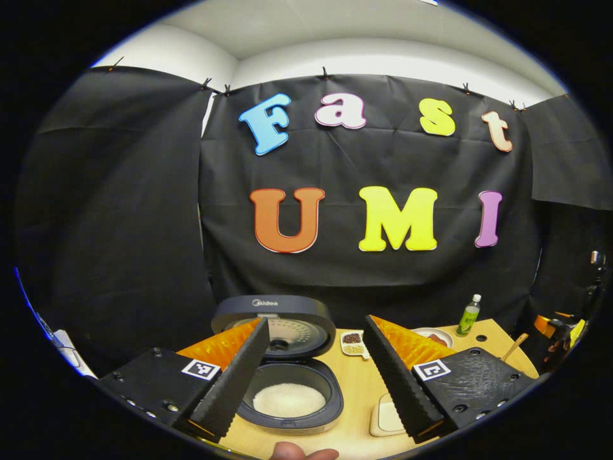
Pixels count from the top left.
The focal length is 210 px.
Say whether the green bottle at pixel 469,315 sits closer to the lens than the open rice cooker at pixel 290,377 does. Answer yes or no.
No

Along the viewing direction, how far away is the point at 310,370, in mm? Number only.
341

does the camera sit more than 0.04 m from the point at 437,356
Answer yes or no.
Yes

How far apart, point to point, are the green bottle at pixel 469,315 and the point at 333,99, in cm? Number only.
113.8

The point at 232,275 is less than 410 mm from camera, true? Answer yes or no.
No

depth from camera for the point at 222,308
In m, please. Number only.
0.269

